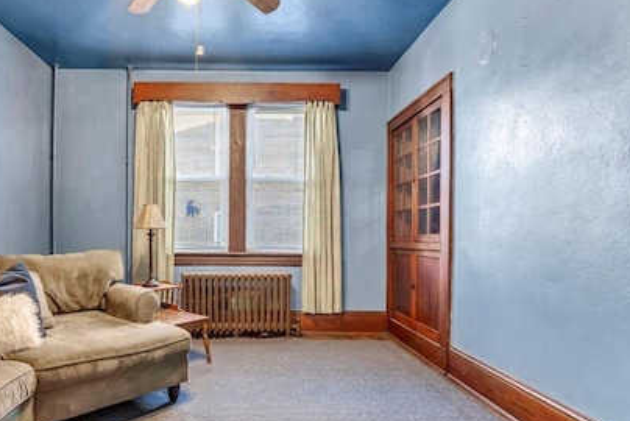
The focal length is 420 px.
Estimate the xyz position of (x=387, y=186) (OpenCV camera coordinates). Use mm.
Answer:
(708, -233, 4573)

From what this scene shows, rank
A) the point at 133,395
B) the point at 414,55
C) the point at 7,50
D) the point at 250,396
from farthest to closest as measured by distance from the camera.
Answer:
the point at 414,55 > the point at 7,50 > the point at 250,396 > the point at 133,395

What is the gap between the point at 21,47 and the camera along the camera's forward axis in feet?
11.4

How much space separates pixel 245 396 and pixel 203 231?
2.14 meters

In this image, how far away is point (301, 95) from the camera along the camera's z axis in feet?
14.4

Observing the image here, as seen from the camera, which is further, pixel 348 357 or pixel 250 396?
pixel 348 357

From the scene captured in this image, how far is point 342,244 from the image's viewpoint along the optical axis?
448 cm

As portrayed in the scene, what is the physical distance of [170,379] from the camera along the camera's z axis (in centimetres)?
239

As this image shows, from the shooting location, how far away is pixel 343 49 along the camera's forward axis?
4064mm

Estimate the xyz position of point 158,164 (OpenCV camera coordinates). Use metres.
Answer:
(-1.59, -0.46, 4.12)

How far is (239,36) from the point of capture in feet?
12.1

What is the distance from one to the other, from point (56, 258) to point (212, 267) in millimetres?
1652

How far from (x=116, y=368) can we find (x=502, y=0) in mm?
3019

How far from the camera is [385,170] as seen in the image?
461 cm

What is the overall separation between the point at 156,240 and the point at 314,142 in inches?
73.6

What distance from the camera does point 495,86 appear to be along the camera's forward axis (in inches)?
110

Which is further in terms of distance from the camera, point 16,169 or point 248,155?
point 248,155

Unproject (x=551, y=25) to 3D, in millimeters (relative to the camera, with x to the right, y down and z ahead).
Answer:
(1127, -893, 2347)

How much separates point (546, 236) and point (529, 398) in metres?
0.84

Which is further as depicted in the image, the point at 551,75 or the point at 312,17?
the point at 312,17

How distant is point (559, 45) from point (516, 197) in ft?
2.50

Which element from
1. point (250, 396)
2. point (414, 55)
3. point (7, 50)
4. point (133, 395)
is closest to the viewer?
point (133, 395)

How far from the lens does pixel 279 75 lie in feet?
14.7
